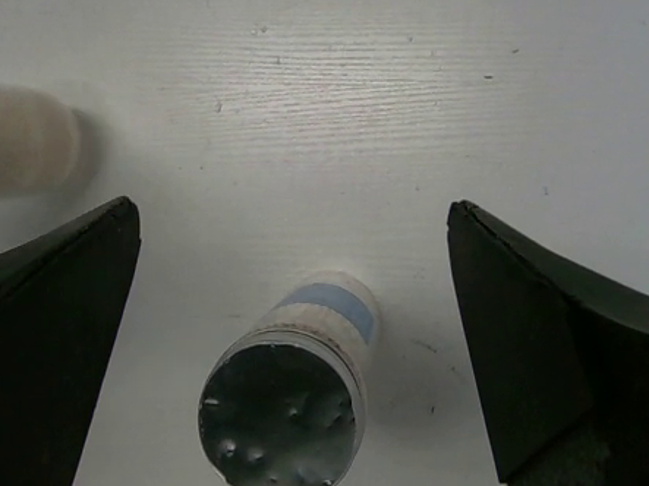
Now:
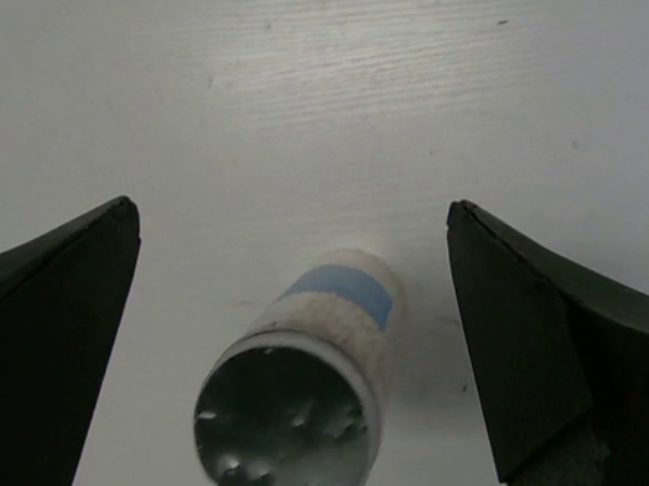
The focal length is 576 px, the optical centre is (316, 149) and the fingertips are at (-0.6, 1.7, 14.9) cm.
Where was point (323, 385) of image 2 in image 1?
[318, 379]
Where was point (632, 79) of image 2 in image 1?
[598, 137]
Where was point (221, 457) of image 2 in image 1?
[221, 441]
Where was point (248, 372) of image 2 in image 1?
[251, 365]
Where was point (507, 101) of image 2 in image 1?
[488, 148]
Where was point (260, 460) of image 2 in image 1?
[256, 444]
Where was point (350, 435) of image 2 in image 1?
[340, 425]
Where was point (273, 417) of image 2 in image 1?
[271, 405]
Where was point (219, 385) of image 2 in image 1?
[223, 375]
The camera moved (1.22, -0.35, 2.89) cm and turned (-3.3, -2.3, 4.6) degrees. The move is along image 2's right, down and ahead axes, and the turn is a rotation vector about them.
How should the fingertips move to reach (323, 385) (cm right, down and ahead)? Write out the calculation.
Match in image 1: (318, 379)
Lens distortion: small
Without the rotation = (318, 379) rotated by (3.3, 2.3, -4.6) degrees = (358, 340)
Parallax in y = 340 - 385 = -45 px
Pixels from centre = 340 - 149 = 191 px
Depth = (focal length * move down - pixels from centre * move ahead) / parallax = (576 * (-0.35) - 191 * 2.89) / (-45) = (-201.6 - 551.99) / (-45) = -753.59 / (-45) = 16.7 cm
Right of the camera = (x - centre x) * depth / focal length = (323 - 316) * 16.7 / 576 = 0.2 cm
Down from the camera = (y - centre y) * depth / focal length = (385 - 149) * 16.7 / 576 = 6.8 cm
From the fingertips = (right, down, depth) - fingertips = (0.2, 6.8, 16.7) - (-0.6, 1.7, 14.9) = (0.8, 5.1, 1.8) cm
Between the fingers? no
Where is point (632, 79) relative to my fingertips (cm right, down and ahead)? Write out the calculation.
Match in image 1: (598, 137)
Lens distortion: small
Without the rotation = (598, 137) rotated by (3.3, 2.3, -4.6) degrees = (625, 79)
Parallax in x = 625 - 632 = -7 px, too small to triangulate
Depth ~ 29.0 cm
Right of the camera ~ 16.1 cm
Down from the camera ~ -3.5 cm
From the fingertips = (right, down, depth) - fingertips = (16.1, -3.5, 29.0) - (-0.6, 1.7, 14.9) = (16.7, -5.2, 14.1) cm
Between the fingers? no
